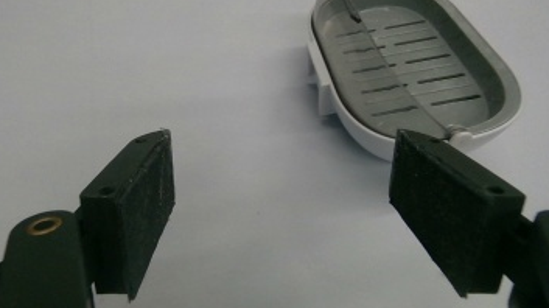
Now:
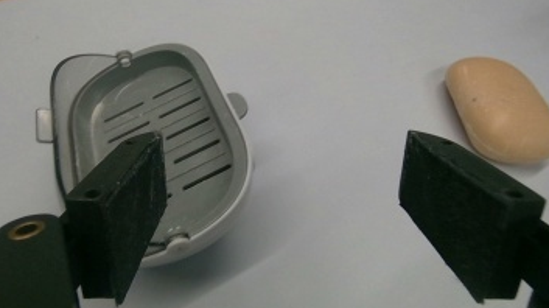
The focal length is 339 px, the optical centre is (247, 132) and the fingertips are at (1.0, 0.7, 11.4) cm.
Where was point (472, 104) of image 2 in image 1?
out of view
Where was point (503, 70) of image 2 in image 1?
out of view
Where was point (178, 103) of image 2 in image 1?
[413, 37]
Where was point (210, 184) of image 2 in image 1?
[461, 106]
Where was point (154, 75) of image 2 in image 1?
[385, 10]
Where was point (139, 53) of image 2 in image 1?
out of view
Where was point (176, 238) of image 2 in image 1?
[462, 132]
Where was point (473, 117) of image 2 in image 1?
out of view
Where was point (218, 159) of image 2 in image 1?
[465, 88]
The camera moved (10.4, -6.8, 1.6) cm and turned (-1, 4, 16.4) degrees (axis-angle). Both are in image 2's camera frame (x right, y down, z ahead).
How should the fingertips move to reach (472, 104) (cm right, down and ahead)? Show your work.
In image 1: out of view, so can't triangulate
Depth by eye ~ 22.0 cm
Right of the camera ~ 14.8 cm
Down from the camera ~ -1.9 cm
Offset = (right, down, depth) - fingertips = (14.8, -1.9, 22.0) - (1.0, 0.7, 11.4) = (13.8, -2.6, 10.6) cm
Would the fingertips close on that exact spot? no
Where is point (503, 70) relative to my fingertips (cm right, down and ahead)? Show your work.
In image 1: out of view, so can't triangulate
Depth by eye ~ 23.8 cm
Right of the camera ~ 18.2 cm
Down from the camera ~ -4.4 cm
Offset = (right, down, depth) - fingertips = (18.2, -4.4, 23.8) - (1.0, 0.7, 11.4) = (17.2, -5.1, 12.4) cm
Would the fingertips close on that exact spot? no
